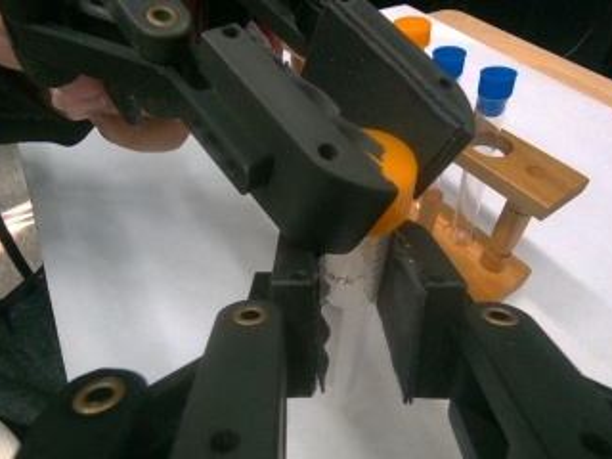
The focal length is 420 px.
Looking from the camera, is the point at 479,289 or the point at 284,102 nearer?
the point at 284,102

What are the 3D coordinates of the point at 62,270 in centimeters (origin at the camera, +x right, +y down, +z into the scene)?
(-15.6, 2.6, 26.6)

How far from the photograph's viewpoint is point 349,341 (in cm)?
10.2

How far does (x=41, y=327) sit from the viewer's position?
294 mm

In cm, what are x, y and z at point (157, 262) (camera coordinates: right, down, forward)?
(-9.6, 2.2, 26.9)

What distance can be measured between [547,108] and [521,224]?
0.809 ft

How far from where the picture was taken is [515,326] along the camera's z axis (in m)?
0.070

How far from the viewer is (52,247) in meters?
0.278

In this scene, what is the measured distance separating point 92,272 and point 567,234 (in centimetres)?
31.9

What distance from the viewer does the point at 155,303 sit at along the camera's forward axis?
248mm

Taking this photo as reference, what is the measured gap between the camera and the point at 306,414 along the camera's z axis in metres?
0.205

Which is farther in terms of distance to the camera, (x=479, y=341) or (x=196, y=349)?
(x=196, y=349)

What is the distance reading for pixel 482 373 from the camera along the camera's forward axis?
62mm

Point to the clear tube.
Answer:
[350,287]

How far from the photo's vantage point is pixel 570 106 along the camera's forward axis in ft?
1.310

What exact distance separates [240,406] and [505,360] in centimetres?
3.8

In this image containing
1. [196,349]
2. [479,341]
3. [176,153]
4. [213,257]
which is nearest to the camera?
[479,341]
